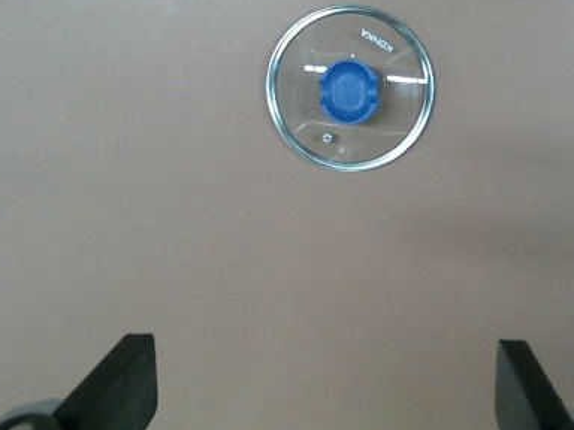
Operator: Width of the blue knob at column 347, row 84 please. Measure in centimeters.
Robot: 5.4
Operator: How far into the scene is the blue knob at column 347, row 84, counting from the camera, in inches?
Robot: 21.5
